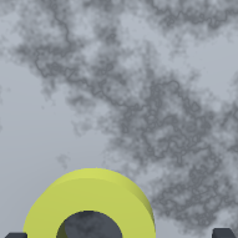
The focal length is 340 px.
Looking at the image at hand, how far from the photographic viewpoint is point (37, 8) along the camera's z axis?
0.168 meters

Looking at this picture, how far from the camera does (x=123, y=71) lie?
0.551 ft

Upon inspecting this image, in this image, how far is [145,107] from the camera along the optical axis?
169 mm

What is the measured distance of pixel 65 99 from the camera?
171 mm

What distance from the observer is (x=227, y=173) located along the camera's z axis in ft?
0.556

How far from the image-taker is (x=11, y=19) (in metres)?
0.169
